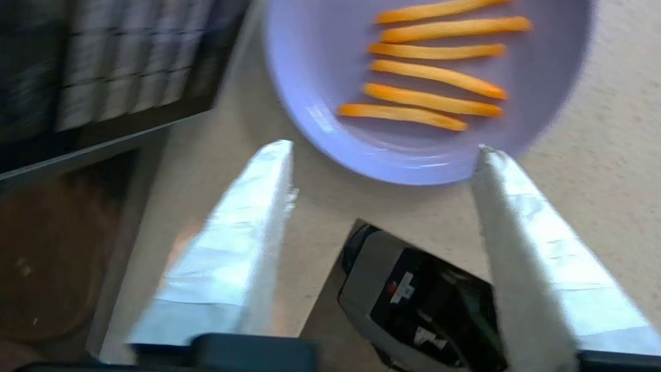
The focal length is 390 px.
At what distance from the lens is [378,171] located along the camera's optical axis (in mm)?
274

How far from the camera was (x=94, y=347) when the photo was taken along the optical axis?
0.42m

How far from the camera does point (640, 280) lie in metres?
0.27

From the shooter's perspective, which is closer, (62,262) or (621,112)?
(621,112)

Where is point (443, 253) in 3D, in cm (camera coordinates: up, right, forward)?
(-5.5, 9.1, 31.0)

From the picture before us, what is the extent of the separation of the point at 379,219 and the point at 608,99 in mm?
179

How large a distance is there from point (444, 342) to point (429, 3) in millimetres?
279

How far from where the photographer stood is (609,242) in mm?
269

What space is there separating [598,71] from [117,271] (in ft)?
1.40

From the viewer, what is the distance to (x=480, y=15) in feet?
0.79

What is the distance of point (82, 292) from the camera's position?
0.39 metres

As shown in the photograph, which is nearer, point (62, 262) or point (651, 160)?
point (651, 160)

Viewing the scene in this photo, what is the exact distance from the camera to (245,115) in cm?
31.2

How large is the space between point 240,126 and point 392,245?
0.16 m

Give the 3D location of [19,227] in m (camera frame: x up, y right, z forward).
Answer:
(-0.037, -0.277, 0.354)

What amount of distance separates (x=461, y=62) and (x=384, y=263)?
0.562 feet

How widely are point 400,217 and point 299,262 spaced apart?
0.11 metres

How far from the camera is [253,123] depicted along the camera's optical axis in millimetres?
313

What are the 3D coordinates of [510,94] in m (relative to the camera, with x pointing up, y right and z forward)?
(0.060, 0.118, 0.247)

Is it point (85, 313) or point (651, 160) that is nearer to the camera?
point (651, 160)

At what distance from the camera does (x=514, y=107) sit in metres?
0.25
